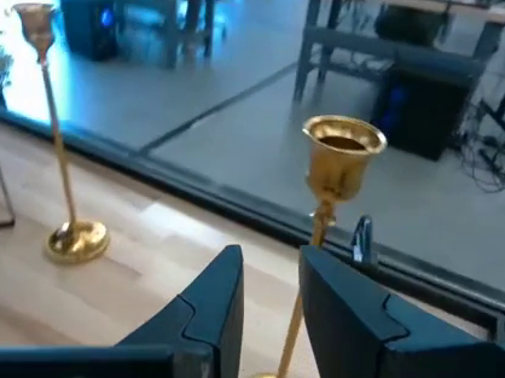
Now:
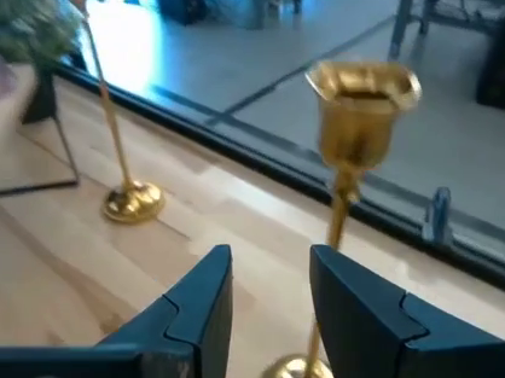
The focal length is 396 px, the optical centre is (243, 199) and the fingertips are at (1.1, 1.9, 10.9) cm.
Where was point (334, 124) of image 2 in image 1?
[321, 164]
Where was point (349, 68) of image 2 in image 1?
[331, 121]
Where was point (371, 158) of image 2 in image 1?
[348, 191]
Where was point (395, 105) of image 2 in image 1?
[371, 149]
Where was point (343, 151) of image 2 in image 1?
[330, 185]
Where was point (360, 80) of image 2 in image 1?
[339, 129]
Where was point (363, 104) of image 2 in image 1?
[343, 148]
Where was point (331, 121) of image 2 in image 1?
[319, 161]
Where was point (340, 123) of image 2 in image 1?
[326, 163]
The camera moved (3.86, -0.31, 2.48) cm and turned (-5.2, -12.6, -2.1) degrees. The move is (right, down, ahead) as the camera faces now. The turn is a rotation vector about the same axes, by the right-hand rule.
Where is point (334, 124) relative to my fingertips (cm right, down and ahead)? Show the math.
Same point in image 1: (321, 164)
Lens distortion: small
Corrected for the turn = (321, 164) rotated by (5.2, 12.6, 2.1) degrees = (421, 128)
Disparity in x = 421 - 334 = 87 px
Pixels from centre = 421 - 243 = 178 px
Depth = (focal length * move right - pixels from centre * move ahead) / disparity = (396 * 3.86 - 178 * 2.48) / 87 = (1528.56 - 441.44) / 87 = 1087.12 / 87 = 12.5 cm
Right of the camera = (x - centre x) * depth / focal length = (334 - 243) * 12.5 / 396 = 2.9 cm
Down from the camera = (y - centre y) * depth / focal length = (124 - 199) * 12.5 / 396 = -2.4 cm
Offset = (right, down, depth) - fingertips = (2.9, -2.4, 12.5) - (1.1, 1.9, 10.9) = (1.8, -4.3, 1.6) cm
Between the fingers? no
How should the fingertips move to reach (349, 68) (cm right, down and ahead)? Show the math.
Same point in image 1: (331, 121)
Lens distortion: small
Corrected for the turn = (331, 121) rotated by (5.2, 12.6, 2.1) degrees = (436, 80)
Disparity in x = 436 - 349 = 87 px
Pixels from centre = 436 - 243 = 193 px
Depth = (focal length * move right - pixels from centre * move ahead) / disparity = (396 * 3.86 - 193 * 2.48) / 87 = (1528.56 - 478.64) / 87 = 1049.92 / 87 = 12.1 cm
Right of the camera = (x - centre x) * depth / focal length = (349 - 243) * 12.1 / 396 = 3.2 cm
Down from the camera = (y - centre y) * depth / focal length = (68 - 199) * 12.1 / 396 = -4.0 cm
Offset = (right, down, depth) - fingertips = (3.2, -4.0, 12.1) - (1.1, 1.9, 10.9) = (2.1, -5.9, 1.2) cm
Between the fingers? no
